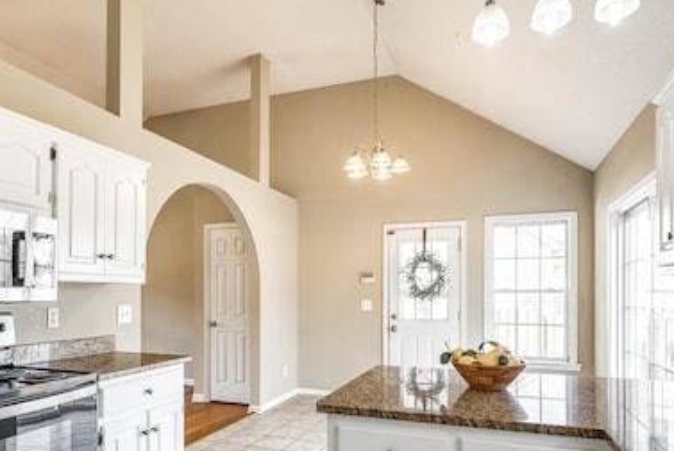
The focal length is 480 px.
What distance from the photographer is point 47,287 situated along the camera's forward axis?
7.35 feet

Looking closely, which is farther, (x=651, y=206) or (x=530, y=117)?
(x=530, y=117)

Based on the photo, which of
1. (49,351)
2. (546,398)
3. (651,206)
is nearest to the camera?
(546,398)

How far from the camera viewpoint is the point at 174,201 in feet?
20.6

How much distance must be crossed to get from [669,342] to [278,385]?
3707mm

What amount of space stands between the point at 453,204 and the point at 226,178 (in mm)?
2551

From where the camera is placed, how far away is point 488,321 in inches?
206

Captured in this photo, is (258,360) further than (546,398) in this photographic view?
Yes

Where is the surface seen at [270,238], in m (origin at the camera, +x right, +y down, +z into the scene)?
(-0.75, 0.17, 5.37)

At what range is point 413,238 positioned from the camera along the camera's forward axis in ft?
18.5

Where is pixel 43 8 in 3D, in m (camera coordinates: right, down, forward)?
(-2.38, -1.73, 4.04)

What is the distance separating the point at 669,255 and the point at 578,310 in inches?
123

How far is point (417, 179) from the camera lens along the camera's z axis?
5.73 m

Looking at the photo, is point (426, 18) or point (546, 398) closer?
point (546, 398)

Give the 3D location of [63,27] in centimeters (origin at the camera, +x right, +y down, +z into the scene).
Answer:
(-240, -169, 436)

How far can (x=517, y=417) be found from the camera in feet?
4.83

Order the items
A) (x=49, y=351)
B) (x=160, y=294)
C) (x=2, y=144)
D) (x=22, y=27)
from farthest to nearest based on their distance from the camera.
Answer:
(x=160, y=294) > (x=22, y=27) > (x=49, y=351) > (x=2, y=144)

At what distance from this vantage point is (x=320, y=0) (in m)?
4.44

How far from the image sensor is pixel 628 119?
11.6ft

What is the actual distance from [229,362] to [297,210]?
2.03 meters

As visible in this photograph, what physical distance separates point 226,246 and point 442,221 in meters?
2.53

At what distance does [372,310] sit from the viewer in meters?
5.65

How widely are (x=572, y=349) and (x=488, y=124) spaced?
2527 mm
